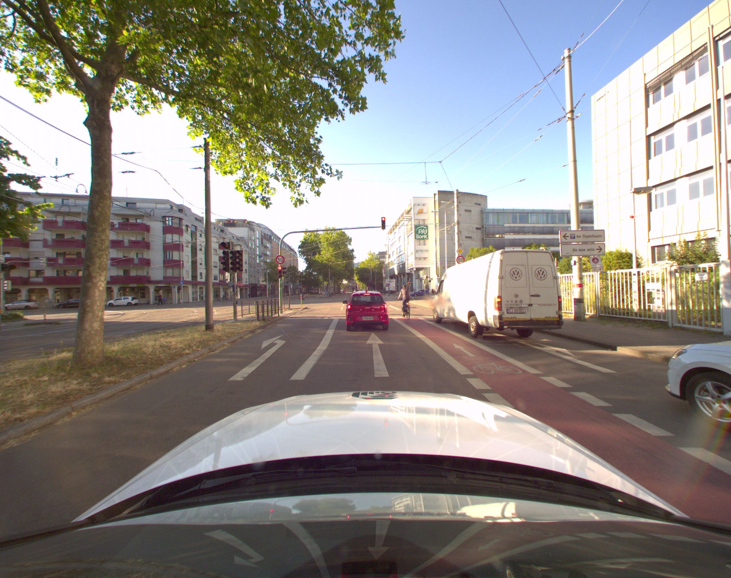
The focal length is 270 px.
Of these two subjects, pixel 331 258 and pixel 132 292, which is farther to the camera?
pixel 331 258

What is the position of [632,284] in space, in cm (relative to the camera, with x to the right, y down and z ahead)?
(1018, -12, 1063)

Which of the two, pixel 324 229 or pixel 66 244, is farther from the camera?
pixel 66 244

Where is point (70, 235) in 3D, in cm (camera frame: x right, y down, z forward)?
(-4671, -791, 4263)

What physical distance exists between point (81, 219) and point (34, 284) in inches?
449

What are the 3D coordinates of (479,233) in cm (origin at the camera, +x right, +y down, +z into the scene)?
(2797, -1366, 7010)

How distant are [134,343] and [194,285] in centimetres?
5258

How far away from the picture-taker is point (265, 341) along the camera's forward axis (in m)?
8.15

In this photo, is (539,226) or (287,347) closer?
(287,347)

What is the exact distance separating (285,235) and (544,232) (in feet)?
242

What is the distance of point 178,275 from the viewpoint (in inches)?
1803

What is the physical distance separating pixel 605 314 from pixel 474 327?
678cm

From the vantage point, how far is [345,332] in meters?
9.65

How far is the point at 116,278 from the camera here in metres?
42.7

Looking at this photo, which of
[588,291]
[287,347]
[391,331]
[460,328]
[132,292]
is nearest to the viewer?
[287,347]

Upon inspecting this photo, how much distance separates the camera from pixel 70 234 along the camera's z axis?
42.6 metres

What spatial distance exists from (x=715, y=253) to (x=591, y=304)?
43.9 ft

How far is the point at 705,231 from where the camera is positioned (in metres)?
18.0

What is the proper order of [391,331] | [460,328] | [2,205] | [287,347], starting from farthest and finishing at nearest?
[2,205] → [460,328] → [391,331] → [287,347]

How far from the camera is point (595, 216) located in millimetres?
29793

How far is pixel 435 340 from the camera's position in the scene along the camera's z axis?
8.08 m

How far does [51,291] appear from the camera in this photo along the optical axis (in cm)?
4196

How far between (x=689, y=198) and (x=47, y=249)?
8117 cm
